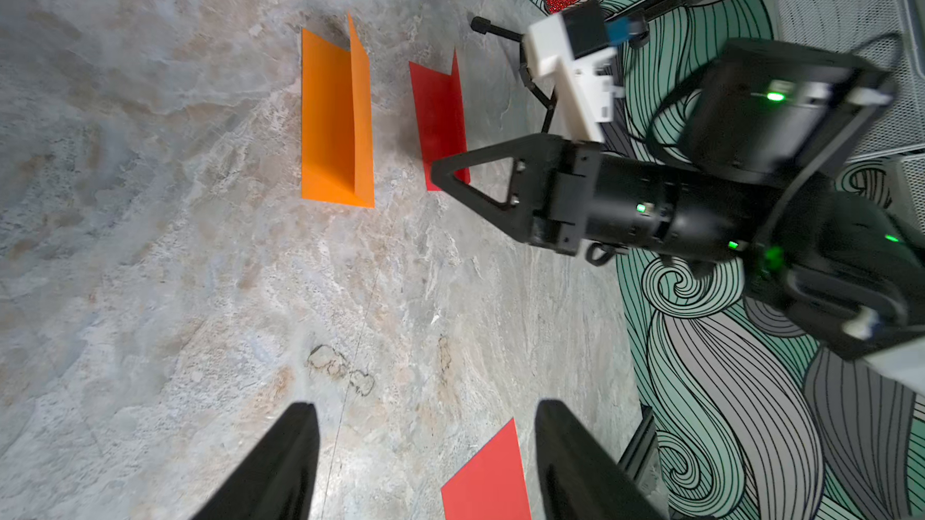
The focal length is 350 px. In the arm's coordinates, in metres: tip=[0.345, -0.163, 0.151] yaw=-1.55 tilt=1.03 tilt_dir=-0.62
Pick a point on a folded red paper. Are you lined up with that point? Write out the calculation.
Folded red paper: at (439, 116)
Spot straight below the gripper: (240, 374)
Offset right in the picture: about 0.159 m
Offset up in the picture: about 0.218 m
Picture right, in the arm's axes = (cos(yaw), sin(yaw)) = (cos(-1.55), sin(-1.55)) = (0.021, -1.000)
Picture up, in the arm's axes = (-sin(yaw), cos(yaw)) = (1.000, 0.021)
Move = offset right * picture right + offset up * picture up = 0.159 * (0.021, -1.000) + 0.218 * (1.000, 0.021) = (0.221, -0.154) m
Goal = tip + move = (0.345, -0.163) + (0.221, -0.154) = (0.566, -0.317) m
Distance to move = sqrt(0.221^2 + (-0.154)^2) = 0.269 m
Lined up (within 0.02 m)? 0.269 >= 0.02, so no
